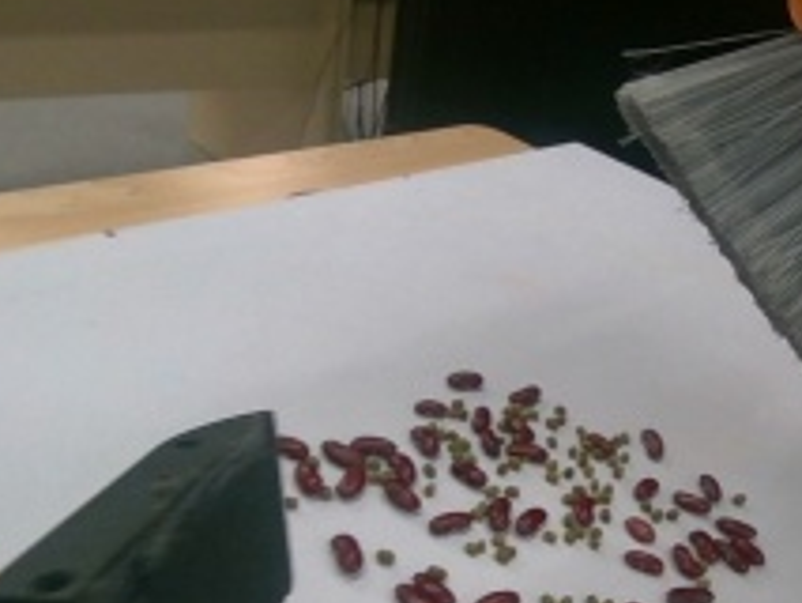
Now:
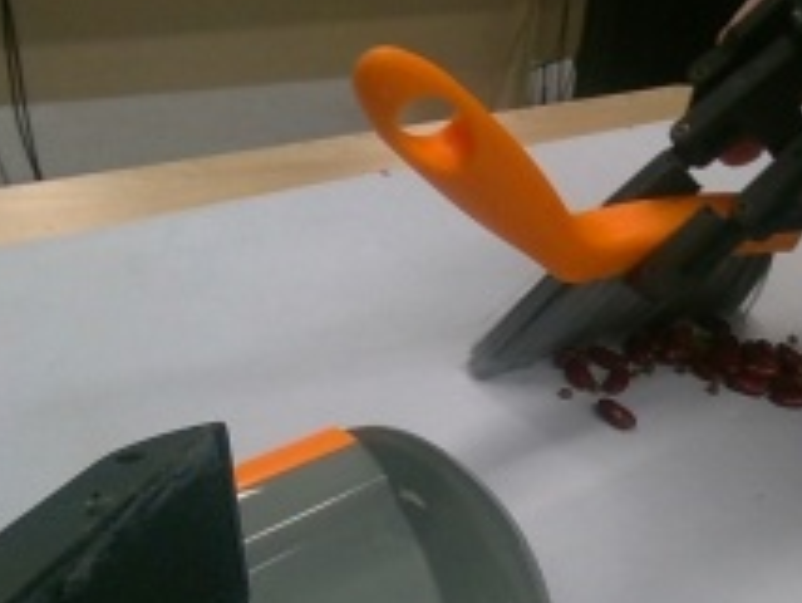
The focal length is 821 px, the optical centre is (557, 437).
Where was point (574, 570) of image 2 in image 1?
out of view
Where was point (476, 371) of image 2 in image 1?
hidden
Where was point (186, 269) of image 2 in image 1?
out of view
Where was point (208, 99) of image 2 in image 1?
out of view
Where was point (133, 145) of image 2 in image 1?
out of view
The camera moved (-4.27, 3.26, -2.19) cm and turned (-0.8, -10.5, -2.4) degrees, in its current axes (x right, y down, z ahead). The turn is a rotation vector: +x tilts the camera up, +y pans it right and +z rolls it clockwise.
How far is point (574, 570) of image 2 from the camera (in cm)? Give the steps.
Same point in image 1: out of view, so can't triangulate
Estimated depth ≈ 24.7 cm
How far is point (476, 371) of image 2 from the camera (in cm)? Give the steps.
Same point in image 1: hidden, so can't triangulate
Estimated depth ≈ 31.7 cm
